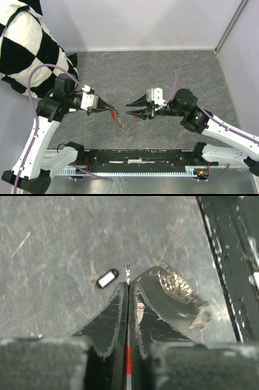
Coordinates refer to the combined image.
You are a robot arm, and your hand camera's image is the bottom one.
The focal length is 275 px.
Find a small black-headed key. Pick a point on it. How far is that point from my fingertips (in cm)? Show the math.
Where the fingertips would meet: at (128, 289), depth ≈ 14.9 cm
Small black-headed key: at (108, 278), depth ≈ 50.7 cm
Forward = object depth - fingertip depth = 50.7 - 14.9 = 35.8 cm
Right of the fingertips ≈ -4.2 cm
Down from the fingertips ≈ 2.6 cm
Total distance = √(forward² + right² + down²) = √(35.8² + (-4.2)² + 2.6²) = 36.1 cm
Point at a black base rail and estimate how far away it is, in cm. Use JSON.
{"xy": [240, 260], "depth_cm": 46.2}
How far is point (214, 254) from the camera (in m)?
0.484
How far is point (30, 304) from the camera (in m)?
0.529
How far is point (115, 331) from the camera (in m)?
0.085
